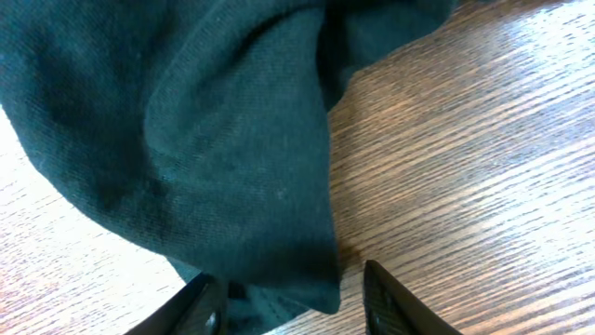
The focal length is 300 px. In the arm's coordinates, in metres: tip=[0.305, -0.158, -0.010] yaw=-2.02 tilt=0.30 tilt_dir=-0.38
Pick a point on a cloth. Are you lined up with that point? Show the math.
Cloth: pixel (170, 96)
Where the gripper would land: (294, 274)
Offset right in the picture ≈ -0.031 m
Offset up in the picture ≈ 0.054 m
Picture right, in the arm's axes = (cos(yaw), sin(yaw)) = (cos(-2.02), sin(-2.02)) = (-0.434, -0.901)
Picture up, in the arm's axes = (-sin(yaw), cos(yaw)) = (0.901, -0.434)
Move = offset right × picture right + offset up × picture up = -0.031 × (-0.434, -0.901) + 0.054 × (0.901, -0.434) = (0.062, 0.004) m
Target = tip + move = (0.305, -0.158) + (0.062, 0.004) = (0.367, -0.154) m
Length of the move = √(0.062² + 0.004²) = 0.062 m
Lined up (within 0.02 m)? 0.062 ≥ 0.02, so no
